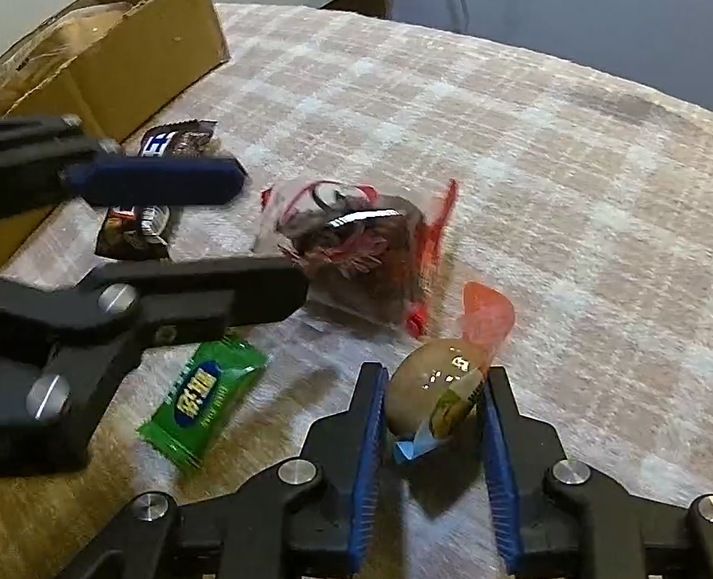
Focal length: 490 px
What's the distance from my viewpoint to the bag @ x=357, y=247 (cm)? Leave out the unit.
12.8
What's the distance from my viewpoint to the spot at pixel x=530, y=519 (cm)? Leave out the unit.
6.8
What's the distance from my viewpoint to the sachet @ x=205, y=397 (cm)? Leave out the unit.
14.1
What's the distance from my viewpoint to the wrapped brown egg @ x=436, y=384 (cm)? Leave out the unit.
10.1
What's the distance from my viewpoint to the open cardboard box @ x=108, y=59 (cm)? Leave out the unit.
20.8
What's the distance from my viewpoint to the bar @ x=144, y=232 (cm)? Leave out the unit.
17.4
